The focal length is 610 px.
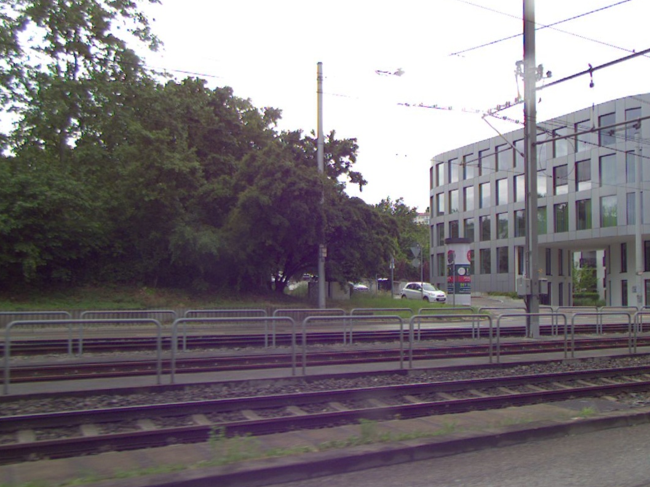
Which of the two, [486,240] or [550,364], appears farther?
[486,240]

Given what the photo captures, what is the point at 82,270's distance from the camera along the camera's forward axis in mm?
25710

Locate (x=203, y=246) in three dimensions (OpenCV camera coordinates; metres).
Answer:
(-5.06, 0.14, 25.28)

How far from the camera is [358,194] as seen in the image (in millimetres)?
30436

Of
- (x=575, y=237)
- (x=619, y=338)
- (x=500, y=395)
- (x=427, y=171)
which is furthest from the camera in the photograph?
(x=427, y=171)

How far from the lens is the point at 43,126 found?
95.6 feet

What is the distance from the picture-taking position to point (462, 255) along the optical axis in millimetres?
36209

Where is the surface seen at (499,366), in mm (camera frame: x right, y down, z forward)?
(3331, 2269, 11477)

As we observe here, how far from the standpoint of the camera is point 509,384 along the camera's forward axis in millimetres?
10065

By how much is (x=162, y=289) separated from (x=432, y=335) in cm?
1376

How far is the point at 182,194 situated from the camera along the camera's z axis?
107ft

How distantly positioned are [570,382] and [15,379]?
8.90 m

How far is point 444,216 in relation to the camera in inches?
2838

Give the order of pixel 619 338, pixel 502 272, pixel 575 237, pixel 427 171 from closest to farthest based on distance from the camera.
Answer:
pixel 619 338 → pixel 575 237 → pixel 502 272 → pixel 427 171

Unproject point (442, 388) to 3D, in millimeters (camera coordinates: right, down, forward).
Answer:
(1871, 2222, 9525)

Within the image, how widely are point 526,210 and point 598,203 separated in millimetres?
40621

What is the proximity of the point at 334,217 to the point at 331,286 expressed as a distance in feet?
23.4

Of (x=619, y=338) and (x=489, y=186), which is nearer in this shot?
(x=619, y=338)

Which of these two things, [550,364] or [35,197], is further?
[35,197]

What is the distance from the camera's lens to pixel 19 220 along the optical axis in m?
22.7

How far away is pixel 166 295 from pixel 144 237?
2.58 m

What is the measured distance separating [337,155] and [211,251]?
763cm

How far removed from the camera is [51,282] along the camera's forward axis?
25.5m
